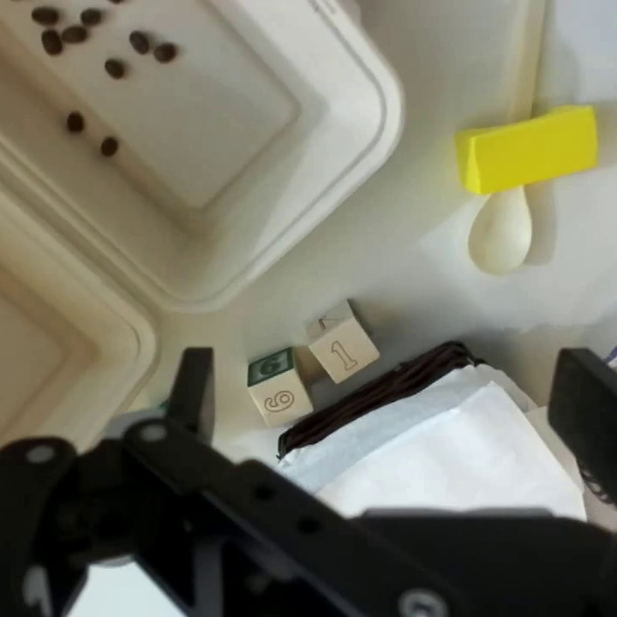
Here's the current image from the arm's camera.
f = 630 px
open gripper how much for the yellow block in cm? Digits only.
3.1
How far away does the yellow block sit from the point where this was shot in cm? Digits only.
31.0
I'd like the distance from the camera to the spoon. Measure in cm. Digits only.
35.0
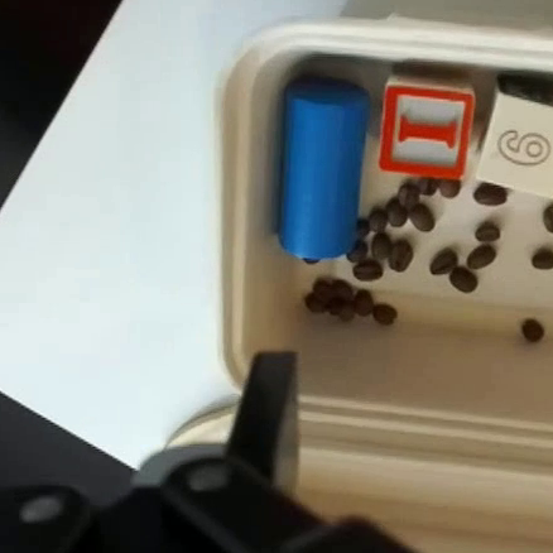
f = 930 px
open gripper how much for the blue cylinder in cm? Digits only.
2.9
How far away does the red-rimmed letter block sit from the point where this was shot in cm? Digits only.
30.9
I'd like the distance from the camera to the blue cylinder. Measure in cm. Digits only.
32.3
